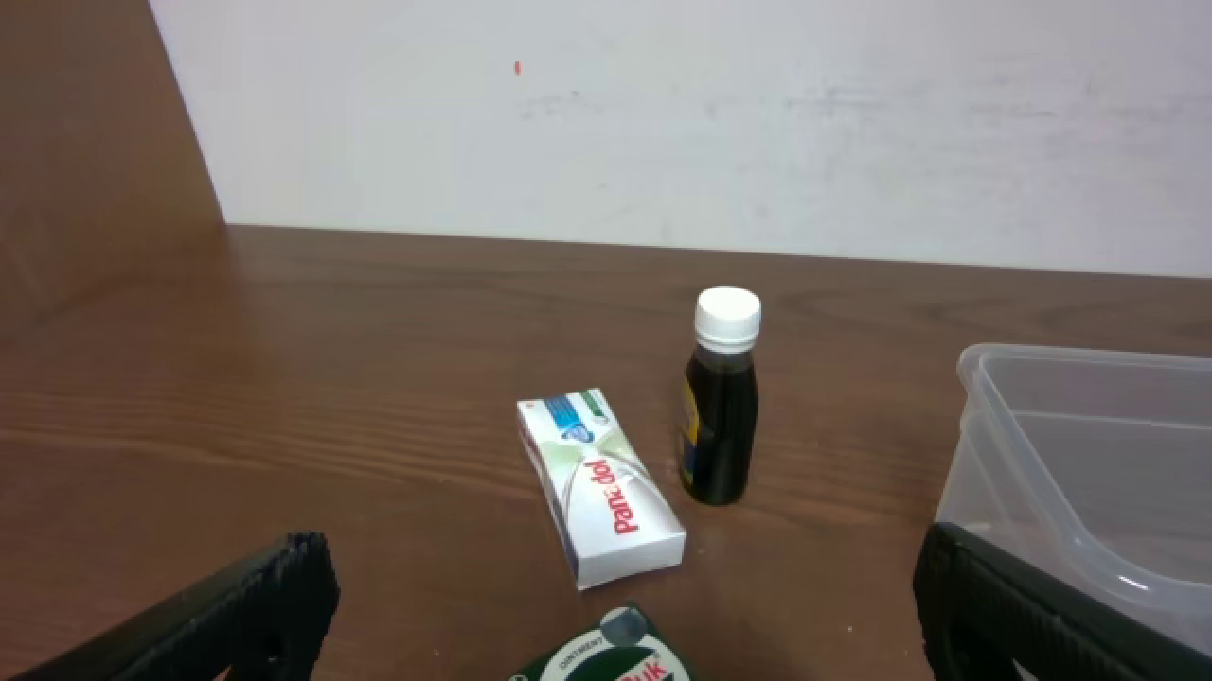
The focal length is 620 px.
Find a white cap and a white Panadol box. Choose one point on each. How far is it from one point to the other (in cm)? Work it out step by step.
White cap: at (730, 305), depth ≈ 27.7 cm
White Panadol box: at (620, 530), depth ≈ 27.3 cm
Gap across the image ≈ 11.2 cm
Depth gap = 27.7 - 27.3 = 0.4 cm
Distance = √(gap across the image² + depth gap²) = √(11.2² + 0.4²) = 11.2 cm
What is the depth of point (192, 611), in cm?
6.7
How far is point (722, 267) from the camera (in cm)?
57.1
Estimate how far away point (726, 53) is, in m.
0.493
